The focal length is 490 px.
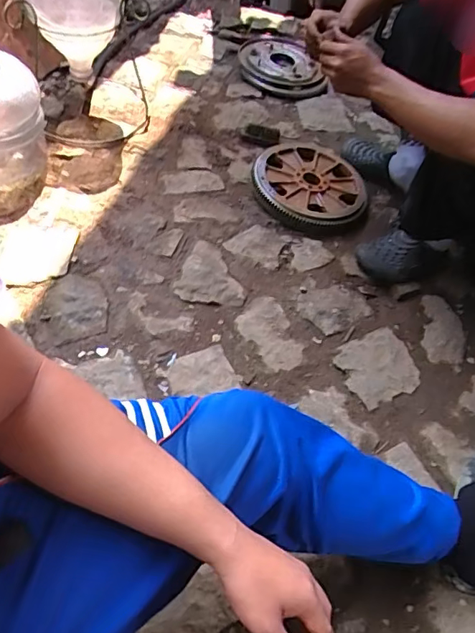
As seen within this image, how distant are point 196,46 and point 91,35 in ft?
2.09

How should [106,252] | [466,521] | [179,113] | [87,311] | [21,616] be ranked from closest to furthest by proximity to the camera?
1. [21,616]
2. [466,521]
3. [87,311]
4. [106,252]
5. [179,113]

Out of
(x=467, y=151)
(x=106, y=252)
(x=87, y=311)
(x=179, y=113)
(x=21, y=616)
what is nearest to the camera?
(x=21, y=616)

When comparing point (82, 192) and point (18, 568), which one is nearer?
point (18, 568)

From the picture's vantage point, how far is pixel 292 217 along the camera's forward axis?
125.7 centimetres

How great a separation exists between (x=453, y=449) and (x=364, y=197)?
677mm

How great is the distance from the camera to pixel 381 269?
46.67 inches

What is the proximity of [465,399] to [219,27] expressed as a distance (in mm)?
1491

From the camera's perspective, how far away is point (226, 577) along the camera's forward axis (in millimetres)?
446

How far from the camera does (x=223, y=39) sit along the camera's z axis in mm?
1747

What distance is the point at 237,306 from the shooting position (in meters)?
1.10

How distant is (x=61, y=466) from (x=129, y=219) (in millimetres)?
890

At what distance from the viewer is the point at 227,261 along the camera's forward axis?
1187 millimetres

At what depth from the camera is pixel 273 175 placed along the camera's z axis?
130.7cm

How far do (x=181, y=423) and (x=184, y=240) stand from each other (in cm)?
74.7

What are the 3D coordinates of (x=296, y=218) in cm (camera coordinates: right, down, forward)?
(15.1, -24.9, 124.7)

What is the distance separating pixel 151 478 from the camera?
442mm

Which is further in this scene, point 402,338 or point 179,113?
point 179,113

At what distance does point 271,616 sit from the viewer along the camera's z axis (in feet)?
1.47

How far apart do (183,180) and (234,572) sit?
1.10 metres

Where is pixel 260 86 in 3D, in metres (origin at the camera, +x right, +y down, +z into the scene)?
(0.073, -0.747, 1.594)

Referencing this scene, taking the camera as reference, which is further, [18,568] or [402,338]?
[402,338]

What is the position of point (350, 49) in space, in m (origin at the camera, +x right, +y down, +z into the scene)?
(0.193, -0.456, 0.837)
